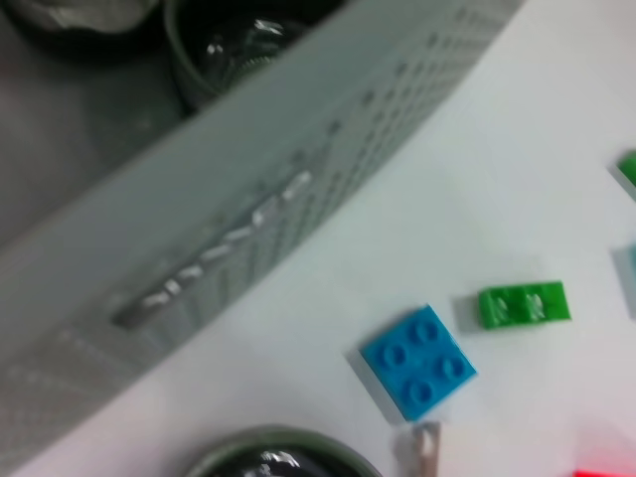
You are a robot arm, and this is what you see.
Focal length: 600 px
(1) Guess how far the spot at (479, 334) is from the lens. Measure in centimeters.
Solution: Approx. 24.8 cm
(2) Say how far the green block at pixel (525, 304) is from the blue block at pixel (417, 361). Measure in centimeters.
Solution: Approx. 5.0 cm
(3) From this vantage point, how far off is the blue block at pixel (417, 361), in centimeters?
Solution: Approx. 23.0 cm
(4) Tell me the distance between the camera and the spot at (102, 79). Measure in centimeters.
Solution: Approx. 25.4 cm
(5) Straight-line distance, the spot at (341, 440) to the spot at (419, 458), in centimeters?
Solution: Approx. 3.0 cm
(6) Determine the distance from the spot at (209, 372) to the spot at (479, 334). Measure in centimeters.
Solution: Approx. 10.9 cm
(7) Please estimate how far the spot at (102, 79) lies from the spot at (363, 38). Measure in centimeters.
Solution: Approx. 18.9 cm
